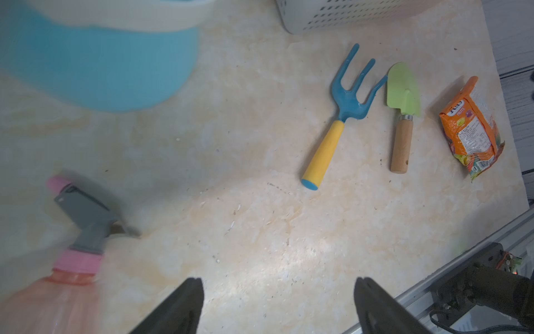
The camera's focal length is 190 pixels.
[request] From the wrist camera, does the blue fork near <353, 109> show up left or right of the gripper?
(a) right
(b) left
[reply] (a)
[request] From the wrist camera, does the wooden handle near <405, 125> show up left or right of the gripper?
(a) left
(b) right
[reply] (b)
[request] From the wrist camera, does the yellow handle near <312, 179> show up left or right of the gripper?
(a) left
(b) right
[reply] (b)
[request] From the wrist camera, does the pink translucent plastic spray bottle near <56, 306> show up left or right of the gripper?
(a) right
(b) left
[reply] (b)
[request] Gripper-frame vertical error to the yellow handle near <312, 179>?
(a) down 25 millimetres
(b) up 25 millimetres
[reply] (a)
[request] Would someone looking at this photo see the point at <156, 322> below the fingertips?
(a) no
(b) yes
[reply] (b)
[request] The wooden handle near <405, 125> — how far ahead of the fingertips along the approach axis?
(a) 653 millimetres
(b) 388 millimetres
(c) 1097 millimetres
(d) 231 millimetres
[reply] (d)
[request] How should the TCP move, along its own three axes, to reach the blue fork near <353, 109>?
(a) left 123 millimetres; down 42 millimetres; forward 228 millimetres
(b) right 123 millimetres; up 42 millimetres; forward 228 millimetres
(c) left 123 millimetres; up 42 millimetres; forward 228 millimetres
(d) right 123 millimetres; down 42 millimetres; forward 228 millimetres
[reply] (b)
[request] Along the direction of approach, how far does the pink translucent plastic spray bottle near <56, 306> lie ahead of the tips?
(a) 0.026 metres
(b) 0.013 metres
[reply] (a)
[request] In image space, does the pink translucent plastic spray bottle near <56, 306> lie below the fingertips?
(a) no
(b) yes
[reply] (b)
